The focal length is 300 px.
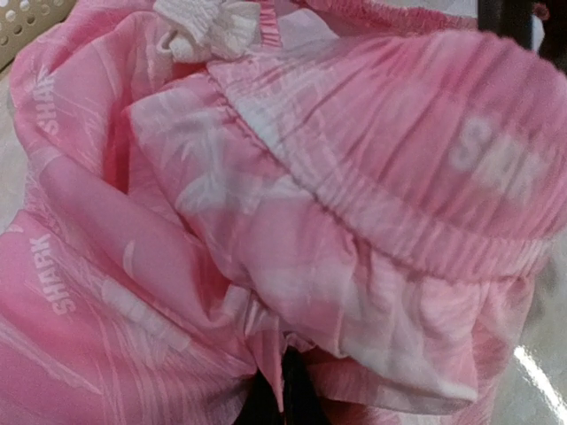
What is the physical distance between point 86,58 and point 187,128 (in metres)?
0.059

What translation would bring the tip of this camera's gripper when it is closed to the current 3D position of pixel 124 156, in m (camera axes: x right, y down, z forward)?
(-0.054, -0.070, 0.001)

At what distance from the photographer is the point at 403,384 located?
0.064 meters

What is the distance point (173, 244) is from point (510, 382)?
0.153 meters

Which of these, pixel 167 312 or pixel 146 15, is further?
pixel 146 15

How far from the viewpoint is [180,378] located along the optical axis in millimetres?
70

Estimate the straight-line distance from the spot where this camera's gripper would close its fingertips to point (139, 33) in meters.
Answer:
0.140

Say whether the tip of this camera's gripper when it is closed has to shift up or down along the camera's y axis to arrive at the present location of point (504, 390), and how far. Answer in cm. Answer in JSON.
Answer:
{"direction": "down", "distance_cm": 3.1}

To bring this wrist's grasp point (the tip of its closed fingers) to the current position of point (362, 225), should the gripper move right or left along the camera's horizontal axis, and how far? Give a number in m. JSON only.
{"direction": "right", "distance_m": 0.019}

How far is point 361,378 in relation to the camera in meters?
0.071

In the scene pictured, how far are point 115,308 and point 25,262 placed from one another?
34 millimetres

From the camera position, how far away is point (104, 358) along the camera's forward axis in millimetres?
66

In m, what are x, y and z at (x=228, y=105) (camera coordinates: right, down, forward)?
(-0.015, -0.030, 0.083)

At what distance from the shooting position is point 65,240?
0.073 metres

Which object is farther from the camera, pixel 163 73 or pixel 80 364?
pixel 163 73

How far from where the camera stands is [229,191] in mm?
77

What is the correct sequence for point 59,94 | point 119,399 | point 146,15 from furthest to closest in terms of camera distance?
1. point 146,15
2. point 59,94
3. point 119,399

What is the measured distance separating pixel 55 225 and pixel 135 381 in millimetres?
52

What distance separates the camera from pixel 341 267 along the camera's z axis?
68mm

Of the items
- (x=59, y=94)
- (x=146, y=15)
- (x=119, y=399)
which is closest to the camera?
(x=119, y=399)

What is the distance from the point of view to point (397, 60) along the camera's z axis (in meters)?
0.065

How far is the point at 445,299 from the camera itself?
64 millimetres

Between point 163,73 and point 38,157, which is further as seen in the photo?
point 163,73

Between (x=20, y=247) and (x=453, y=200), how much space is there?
121mm

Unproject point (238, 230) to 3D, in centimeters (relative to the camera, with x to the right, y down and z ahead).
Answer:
(-1.1, 0.6, 7.5)

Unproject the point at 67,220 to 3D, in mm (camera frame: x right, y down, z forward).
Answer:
(-63, 4, 74)
